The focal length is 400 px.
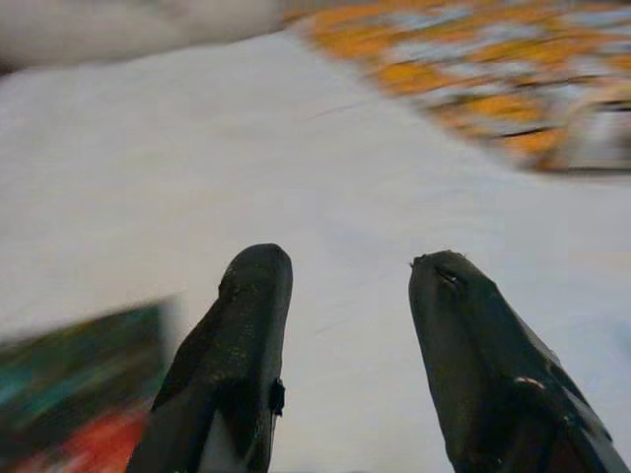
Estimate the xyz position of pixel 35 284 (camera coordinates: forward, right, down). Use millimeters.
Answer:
(357, -253, 42)

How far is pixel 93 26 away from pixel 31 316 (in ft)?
2.57

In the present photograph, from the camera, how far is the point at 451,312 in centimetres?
7.6

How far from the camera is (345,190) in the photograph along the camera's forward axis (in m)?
0.46

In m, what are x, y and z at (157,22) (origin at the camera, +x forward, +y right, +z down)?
(0.896, -0.362, -0.481)

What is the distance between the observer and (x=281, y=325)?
0.08 meters

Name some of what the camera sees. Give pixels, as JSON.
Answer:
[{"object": "book", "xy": [79, 393]}]

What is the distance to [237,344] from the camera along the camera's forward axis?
0.06 metres

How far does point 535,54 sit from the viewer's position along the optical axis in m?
0.79

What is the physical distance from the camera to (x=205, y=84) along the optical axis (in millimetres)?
771

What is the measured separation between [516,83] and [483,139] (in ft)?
0.65

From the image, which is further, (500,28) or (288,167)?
(500,28)

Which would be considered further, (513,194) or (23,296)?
(513,194)

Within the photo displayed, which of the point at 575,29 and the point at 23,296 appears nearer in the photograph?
the point at 23,296

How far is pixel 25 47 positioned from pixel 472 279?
1.08 meters

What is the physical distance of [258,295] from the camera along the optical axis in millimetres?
75

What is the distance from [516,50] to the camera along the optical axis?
803mm

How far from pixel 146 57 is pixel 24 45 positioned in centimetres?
24.0
